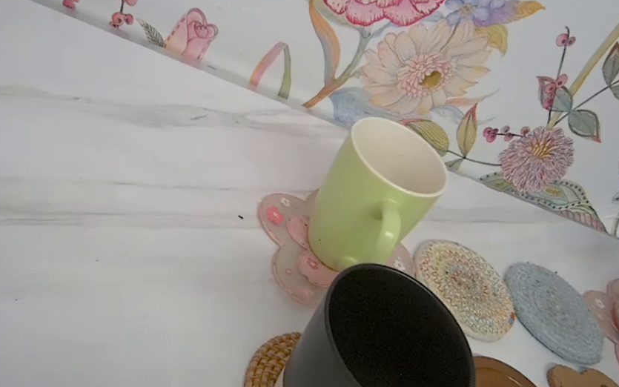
[request] Report the depth difference of point [163, 18] with respect to point [350, 203]. Answer in millimetres. No need to be exact. Tell me briefly.
[reply] Estimated 192 mm.
[request] What distance is point [416, 165] from the camera at (millimetres)? No need to be exact. Tell me briefly.
[reply] About 421 mm.
[request] Need depth of point [520, 249] from the camera. Answer in millimetres. No need to be exact. Tell me briefly.
[reply] I'd say 592 mm.
[request] Find how much deeper point [586, 206] is than point [11, 259] in this image. Answer in millimetres. No need to be exact. Tell me briefly.
[reply] That's about 436 mm.
[request] In this picture, how far from the camera is point [491, 132] (millimetres)? No need to be exact. Tell me briefly.
[reply] The camera is 676 mm from point [491, 132].
[request] Next, the distance between point [586, 206] and point [350, 203]. Answer in millimetres. No need to be exact. Tell me briefly.
[reply] My estimate is 490 mm.
